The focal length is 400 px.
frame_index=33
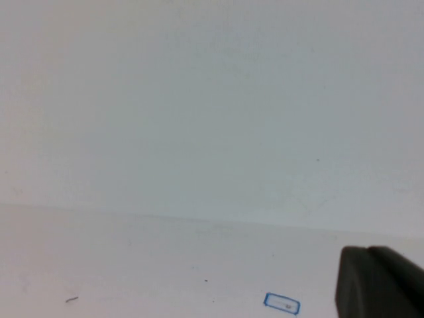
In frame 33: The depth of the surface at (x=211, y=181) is 55.3cm.
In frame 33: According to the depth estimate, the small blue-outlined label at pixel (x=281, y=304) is 42.9cm from the camera.
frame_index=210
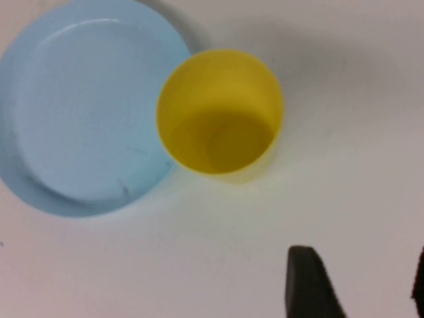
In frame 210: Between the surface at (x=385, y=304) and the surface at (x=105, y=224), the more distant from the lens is the surface at (x=105, y=224).
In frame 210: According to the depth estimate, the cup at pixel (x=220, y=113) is 34.0cm from the camera.
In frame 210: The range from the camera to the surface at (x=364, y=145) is 31.8cm.
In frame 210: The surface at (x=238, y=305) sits 31.8cm from the camera.
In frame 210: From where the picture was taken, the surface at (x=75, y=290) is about 35.2cm away.
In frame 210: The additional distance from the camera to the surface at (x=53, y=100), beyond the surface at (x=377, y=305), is 9.4cm.
